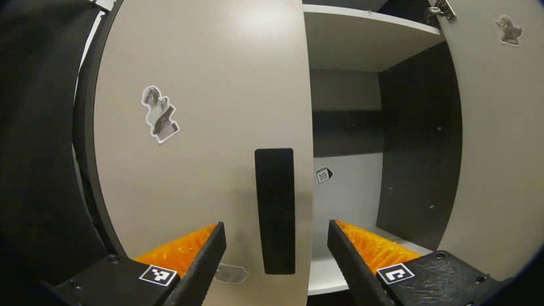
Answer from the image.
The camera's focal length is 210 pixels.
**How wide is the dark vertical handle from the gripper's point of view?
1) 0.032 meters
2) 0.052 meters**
1) 0.032 meters

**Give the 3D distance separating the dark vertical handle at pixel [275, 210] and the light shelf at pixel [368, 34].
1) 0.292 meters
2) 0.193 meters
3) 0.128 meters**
1) 0.292 meters

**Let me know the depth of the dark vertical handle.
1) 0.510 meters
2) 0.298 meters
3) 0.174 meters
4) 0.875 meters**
3) 0.174 meters

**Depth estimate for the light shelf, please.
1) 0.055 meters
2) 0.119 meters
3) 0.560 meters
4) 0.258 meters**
4) 0.258 meters

